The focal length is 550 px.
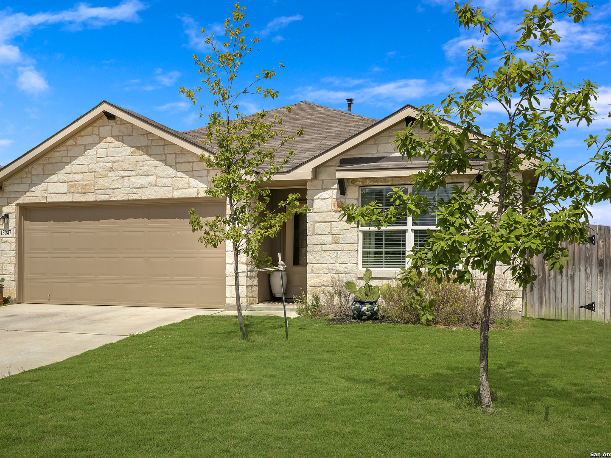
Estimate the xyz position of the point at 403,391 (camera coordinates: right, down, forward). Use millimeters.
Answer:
(1024, 1707, 5867)

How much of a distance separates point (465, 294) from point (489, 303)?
215 inches

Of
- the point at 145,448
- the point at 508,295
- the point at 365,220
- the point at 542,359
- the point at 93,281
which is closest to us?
the point at 145,448

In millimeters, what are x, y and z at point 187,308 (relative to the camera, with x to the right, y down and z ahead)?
(-2718, 1838, 12540)

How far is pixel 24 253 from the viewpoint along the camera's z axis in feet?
44.4

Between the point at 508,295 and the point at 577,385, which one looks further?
the point at 508,295

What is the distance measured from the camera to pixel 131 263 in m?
13.0

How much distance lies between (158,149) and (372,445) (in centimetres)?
987

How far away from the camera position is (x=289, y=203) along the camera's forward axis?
29.9 ft

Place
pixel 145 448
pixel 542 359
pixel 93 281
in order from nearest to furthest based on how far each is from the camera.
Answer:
1. pixel 145 448
2. pixel 542 359
3. pixel 93 281

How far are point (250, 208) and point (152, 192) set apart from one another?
4.67 meters

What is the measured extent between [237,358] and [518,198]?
4.00 meters

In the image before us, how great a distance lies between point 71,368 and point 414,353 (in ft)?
15.0

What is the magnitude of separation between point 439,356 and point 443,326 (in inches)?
107

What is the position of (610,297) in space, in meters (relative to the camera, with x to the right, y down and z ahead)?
(6.17, 1.39, 11.53)

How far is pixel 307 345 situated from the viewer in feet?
26.9

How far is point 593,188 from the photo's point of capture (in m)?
4.92

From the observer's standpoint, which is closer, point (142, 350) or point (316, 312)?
point (142, 350)

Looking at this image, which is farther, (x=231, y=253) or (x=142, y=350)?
(x=231, y=253)

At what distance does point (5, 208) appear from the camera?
44.1ft

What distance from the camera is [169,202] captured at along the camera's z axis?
41.8 feet

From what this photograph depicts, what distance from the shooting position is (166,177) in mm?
12575

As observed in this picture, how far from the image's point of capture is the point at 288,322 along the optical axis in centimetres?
1033
